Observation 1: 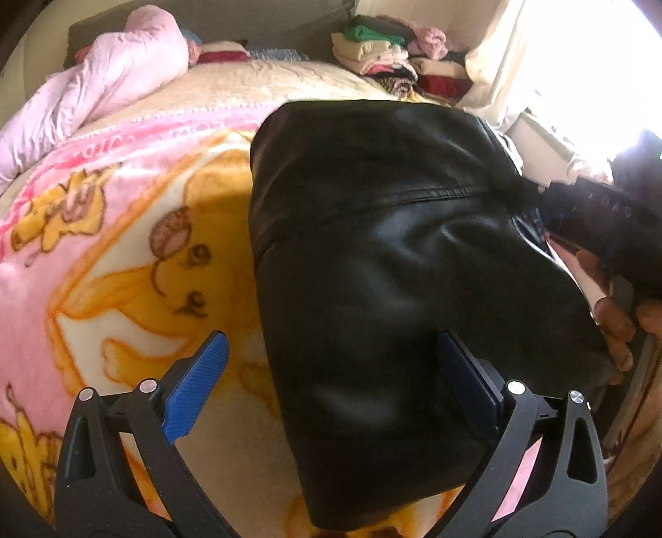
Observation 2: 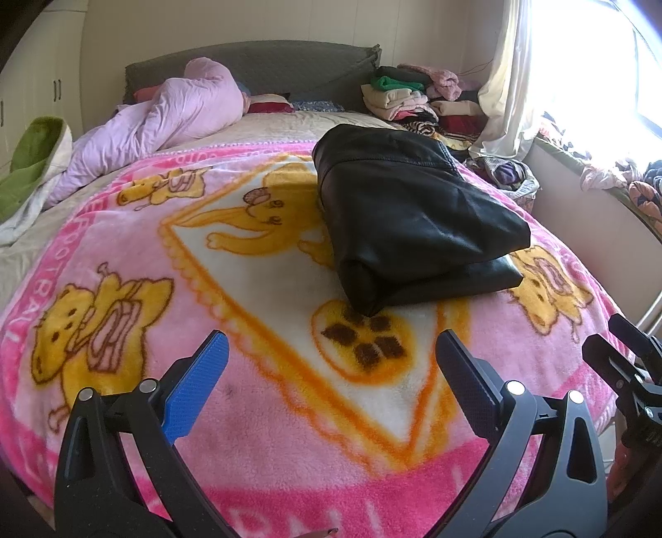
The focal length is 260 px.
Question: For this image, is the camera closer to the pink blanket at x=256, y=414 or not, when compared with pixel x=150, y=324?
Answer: Yes

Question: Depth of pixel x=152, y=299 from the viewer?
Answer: 211 mm

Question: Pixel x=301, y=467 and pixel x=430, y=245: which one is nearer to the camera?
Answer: Pixel x=301, y=467

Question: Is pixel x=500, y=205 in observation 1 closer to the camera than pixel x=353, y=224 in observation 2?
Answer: Yes

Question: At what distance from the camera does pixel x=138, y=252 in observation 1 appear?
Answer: 197 mm

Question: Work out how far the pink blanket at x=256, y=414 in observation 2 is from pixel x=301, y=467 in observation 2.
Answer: 47 mm

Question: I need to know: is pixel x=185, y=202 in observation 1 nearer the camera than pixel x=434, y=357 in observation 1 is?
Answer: No

